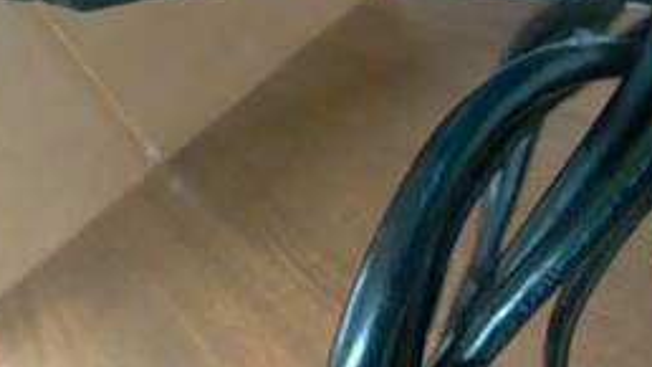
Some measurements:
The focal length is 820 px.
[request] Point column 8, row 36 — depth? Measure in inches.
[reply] 37.1in
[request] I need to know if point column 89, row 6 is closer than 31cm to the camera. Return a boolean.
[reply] true
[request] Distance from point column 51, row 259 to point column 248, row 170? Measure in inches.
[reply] 11.2in
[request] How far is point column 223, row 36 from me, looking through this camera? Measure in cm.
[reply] 106.1cm
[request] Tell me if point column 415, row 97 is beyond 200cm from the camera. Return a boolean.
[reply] false
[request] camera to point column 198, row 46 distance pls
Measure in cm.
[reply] 104.9cm
